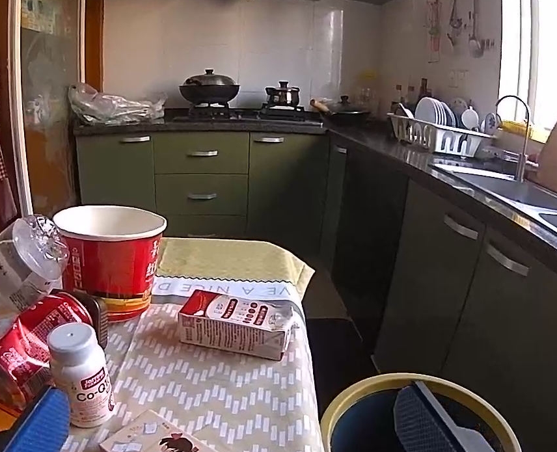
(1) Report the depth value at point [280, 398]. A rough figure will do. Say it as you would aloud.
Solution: Thirty-four centimetres.
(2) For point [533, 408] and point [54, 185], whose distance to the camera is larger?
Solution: Point [54, 185].
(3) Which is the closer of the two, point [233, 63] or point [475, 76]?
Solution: Point [475, 76].
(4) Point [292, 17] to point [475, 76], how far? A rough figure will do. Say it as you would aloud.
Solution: One hundred nineteen centimetres.
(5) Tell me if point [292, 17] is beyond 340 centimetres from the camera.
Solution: No.
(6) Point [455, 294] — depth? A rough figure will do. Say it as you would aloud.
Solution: Eighty-nine centimetres.
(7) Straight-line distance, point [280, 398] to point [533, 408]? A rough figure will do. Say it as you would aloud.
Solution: Fifty-five centimetres.
